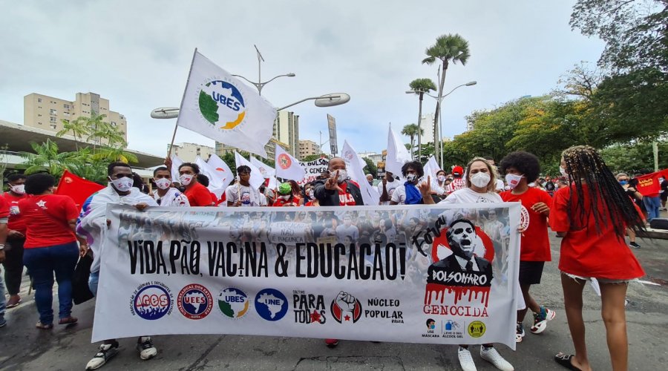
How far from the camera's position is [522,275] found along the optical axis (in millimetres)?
2910

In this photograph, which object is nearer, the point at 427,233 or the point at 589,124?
the point at 427,233

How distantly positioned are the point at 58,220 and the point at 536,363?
4851 mm

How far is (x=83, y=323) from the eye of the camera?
378cm

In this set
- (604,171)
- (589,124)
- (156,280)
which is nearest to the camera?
(604,171)

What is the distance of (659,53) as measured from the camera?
913cm

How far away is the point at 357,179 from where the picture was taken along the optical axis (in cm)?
636

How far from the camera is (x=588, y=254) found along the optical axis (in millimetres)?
2375

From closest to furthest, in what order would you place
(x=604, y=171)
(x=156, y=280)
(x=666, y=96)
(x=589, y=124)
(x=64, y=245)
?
(x=604, y=171), (x=156, y=280), (x=64, y=245), (x=666, y=96), (x=589, y=124)

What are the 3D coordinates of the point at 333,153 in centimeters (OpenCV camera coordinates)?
(-2, -142, 1459)

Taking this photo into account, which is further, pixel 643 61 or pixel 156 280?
pixel 643 61

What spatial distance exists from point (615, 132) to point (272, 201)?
17787 mm

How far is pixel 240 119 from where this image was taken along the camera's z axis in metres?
4.70

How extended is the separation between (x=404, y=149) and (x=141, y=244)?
5783 mm

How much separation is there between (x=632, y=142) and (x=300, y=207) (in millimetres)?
32107

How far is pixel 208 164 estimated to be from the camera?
10055mm

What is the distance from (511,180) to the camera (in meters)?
3.01

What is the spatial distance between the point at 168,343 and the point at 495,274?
305 centimetres

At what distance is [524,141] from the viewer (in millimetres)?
25328

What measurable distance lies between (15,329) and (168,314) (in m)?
2.43

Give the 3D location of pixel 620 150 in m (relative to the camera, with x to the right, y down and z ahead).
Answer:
(26.74, -3.29, 30.27)

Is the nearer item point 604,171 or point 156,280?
point 604,171

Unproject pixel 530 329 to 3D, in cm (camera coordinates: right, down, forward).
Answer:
(197, 144, 326)
